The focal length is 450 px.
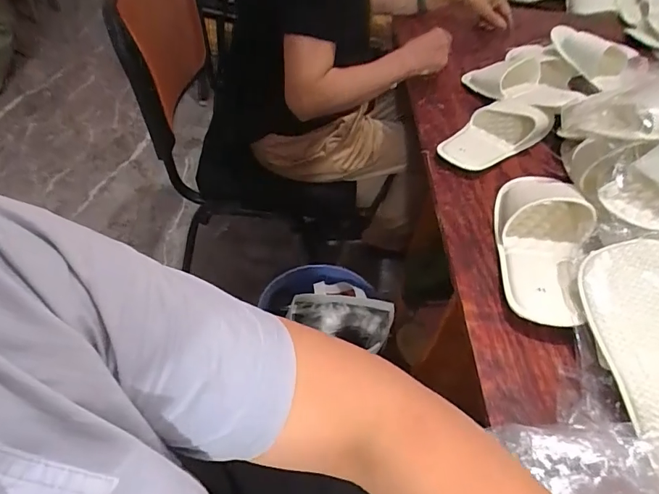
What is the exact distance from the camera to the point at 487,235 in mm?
596

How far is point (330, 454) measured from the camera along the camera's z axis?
0.267 metres

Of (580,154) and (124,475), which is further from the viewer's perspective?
(580,154)

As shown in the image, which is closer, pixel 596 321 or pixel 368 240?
pixel 596 321

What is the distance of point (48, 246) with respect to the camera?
0.186 meters

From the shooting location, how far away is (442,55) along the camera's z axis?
0.813 metres

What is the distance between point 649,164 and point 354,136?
57.1 centimetres

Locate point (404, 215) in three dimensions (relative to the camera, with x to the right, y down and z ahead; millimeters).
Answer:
(214, -92, 1327)

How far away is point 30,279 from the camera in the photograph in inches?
6.81

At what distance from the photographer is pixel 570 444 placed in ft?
1.286

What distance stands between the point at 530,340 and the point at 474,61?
721 millimetres

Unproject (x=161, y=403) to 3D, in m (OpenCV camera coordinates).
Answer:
(-0.083, 0.077, 0.214)

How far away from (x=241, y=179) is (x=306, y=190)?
15.2 centimetres

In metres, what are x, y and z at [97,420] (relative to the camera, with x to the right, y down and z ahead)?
(-0.096, 0.072, 0.177)

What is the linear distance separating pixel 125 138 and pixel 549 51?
1.621 meters

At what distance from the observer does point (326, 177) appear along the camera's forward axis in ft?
3.378

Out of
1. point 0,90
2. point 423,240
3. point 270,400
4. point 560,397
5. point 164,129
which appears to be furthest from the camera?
point 0,90

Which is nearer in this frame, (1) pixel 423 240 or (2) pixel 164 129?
(2) pixel 164 129

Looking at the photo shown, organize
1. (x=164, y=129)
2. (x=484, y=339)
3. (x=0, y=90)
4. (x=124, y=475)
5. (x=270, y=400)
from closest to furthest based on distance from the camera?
1. (x=124, y=475)
2. (x=270, y=400)
3. (x=484, y=339)
4. (x=164, y=129)
5. (x=0, y=90)

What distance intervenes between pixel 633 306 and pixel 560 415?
5.37 inches

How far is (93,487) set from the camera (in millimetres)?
155

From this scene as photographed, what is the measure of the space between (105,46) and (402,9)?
5.986ft

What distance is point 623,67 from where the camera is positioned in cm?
83.7
